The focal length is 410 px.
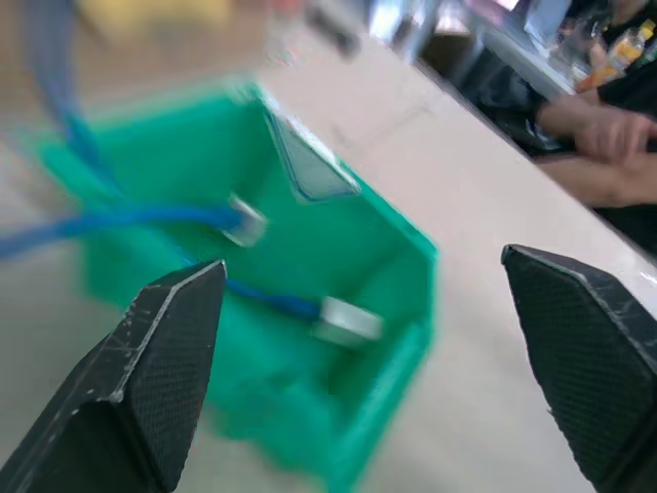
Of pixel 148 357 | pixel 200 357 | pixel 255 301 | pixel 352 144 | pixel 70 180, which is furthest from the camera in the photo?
pixel 352 144

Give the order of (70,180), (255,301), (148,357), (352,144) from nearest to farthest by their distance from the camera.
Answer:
(148,357) < (70,180) < (255,301) < (352,144)

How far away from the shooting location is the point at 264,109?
219 mm

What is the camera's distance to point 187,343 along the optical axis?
0.251 feet

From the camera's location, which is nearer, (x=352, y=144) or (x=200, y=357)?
(x=200, y=357)

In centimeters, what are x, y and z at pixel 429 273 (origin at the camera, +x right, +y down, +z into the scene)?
(5.3, 1.4, 21.4)

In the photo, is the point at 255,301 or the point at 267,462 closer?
the point at 267,462

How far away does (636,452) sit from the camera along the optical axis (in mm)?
60

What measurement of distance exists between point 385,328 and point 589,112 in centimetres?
91.1

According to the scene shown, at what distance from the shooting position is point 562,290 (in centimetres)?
7.6

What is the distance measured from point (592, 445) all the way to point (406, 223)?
15.6 cm

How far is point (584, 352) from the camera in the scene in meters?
0.070

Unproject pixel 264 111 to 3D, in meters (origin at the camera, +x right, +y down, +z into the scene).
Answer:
(-0.034, -0.074, 0.220)

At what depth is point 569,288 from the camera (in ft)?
0.244

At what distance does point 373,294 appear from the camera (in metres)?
0.236

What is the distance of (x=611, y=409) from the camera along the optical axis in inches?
2.51

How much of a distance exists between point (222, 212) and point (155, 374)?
17.0 cm

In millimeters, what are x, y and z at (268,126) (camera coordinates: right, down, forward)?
(-32, -66, 223)

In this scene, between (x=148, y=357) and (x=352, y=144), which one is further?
(x=352, y=144)

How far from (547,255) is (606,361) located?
2.8cm

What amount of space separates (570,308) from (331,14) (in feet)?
2.007

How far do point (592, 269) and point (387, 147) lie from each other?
367 millimetres

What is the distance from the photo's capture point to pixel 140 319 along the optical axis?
6.7cm
